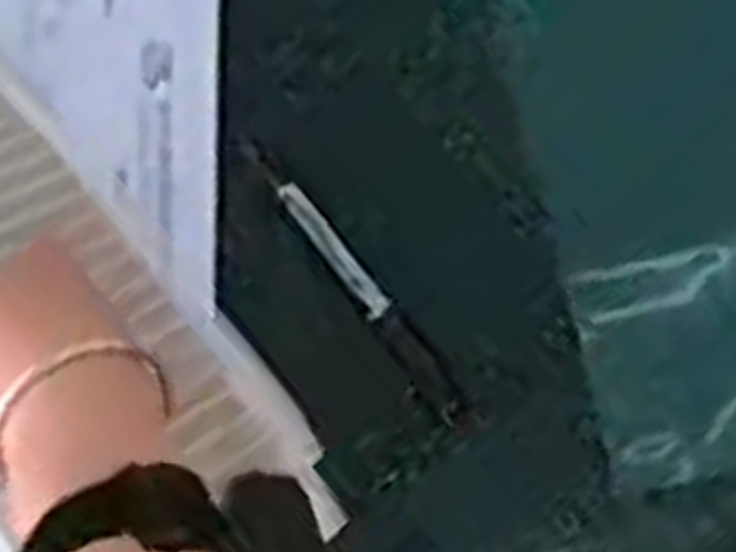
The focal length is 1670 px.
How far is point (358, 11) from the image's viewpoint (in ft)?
2.241

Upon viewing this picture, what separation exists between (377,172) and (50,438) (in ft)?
0.652

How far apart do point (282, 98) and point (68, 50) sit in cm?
8.9

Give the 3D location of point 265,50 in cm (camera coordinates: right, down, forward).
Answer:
(-4.1, -9.0, 67.5)

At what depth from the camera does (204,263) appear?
646 mm

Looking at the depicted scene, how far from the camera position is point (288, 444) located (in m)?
0.625

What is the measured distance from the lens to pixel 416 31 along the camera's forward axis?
686 mm

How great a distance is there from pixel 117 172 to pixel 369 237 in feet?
0.335

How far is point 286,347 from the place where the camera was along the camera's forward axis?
643 millimetres

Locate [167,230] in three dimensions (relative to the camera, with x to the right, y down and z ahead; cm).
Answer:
(-7.8, -1.8, 65.0)

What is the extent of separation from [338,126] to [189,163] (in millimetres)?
62

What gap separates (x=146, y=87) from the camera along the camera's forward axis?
66.8cm

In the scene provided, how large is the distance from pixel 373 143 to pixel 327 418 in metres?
0.115

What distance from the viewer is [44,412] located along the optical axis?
0.536m

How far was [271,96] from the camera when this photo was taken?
671mm

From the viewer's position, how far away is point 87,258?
2.099ft

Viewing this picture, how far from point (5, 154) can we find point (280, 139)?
108 mm

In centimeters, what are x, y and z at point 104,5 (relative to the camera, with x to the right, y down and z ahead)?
(-10.7, -11.0, 68.1)
